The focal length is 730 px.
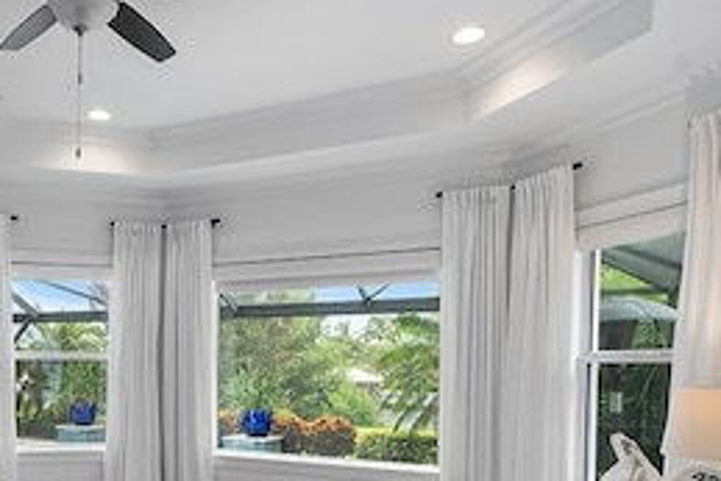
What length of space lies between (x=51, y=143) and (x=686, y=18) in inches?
129

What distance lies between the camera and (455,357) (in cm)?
450

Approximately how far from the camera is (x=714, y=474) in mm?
2774

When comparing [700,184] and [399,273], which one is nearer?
[700,184]

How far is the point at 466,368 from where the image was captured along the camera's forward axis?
4461 mm

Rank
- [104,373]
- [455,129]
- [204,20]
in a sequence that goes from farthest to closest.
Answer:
[104,373]
[455,129]
[204,20]

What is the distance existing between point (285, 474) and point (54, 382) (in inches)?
70.7

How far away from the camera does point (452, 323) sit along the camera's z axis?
14.9 ft

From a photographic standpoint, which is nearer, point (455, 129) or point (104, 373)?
point (455, 129)

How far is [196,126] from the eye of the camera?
4.63m

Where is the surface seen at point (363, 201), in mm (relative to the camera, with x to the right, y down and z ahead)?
(-40, -217, 4893)

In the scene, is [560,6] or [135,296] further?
[135,296]

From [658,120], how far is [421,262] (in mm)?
1428

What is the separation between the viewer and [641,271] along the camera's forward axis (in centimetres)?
412

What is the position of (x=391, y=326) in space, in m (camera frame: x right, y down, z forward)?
(0.15, 0.58, 4.96)

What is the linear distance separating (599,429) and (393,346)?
4.25 feet

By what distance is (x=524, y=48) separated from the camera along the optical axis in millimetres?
3812

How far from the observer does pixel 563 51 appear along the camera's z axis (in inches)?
144

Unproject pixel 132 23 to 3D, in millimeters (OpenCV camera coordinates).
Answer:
(-838, -772, 2676)

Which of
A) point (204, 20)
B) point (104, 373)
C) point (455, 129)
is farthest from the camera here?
point (104, 373)

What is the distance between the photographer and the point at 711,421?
2.81 metres

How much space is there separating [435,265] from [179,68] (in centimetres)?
194

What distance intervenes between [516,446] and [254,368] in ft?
6.05
